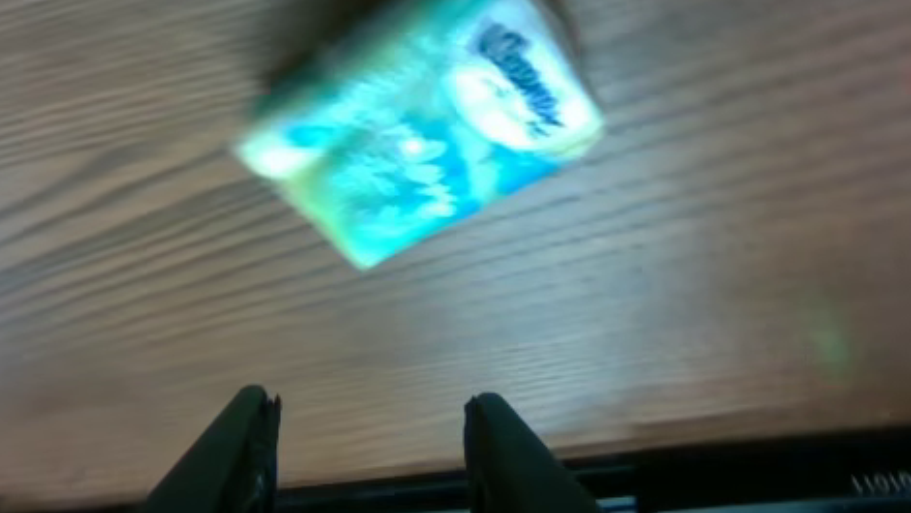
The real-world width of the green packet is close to 5 centimeters.
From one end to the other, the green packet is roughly 7 centimeters.
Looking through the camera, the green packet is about 14 centimeters away.
